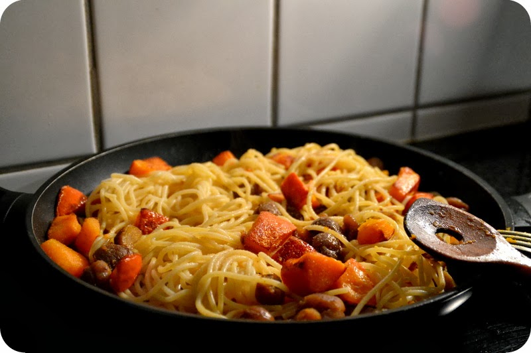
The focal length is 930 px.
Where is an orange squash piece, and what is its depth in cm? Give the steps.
Pixel: (311, 273)
Edge pixels: (281, 277), (344, 268)
Apparent span = √((344 - 281)² + (277 - 268)²) = 64 px
Physical span ≈ 3.4 cm
Distance from the camera = focal length × physical span / apparent span = 930 × 3.4 / 64 = 49.4 cm
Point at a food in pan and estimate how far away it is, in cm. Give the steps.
Pixel: (251, 235)
Edge pixels: (48, 232), (466, 206)
Apparent span = √((466 - 48)² + (232 - 206)²) = 419 px
Physical span ≈ 24.5 cm
Distance from the camera = focal length × physical span / apparent span = 930 × 24.5 / 419 = 54.4 cm
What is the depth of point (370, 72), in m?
0.75
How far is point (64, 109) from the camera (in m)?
0.62
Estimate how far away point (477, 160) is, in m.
0.77
